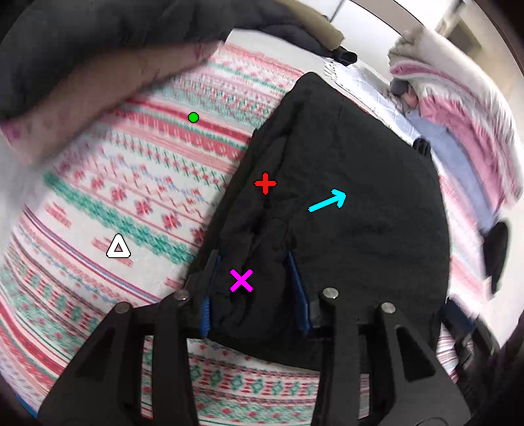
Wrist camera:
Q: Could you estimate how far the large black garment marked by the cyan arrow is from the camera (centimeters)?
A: 16.2 cm
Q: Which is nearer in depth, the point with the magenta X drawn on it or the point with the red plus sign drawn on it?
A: the point with the magenta X drawn on it
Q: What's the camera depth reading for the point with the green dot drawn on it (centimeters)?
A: 20.9 cm
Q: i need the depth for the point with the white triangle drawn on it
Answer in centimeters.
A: 12.8 cm
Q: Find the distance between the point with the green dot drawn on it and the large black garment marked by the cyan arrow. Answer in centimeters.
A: 18.3 cm
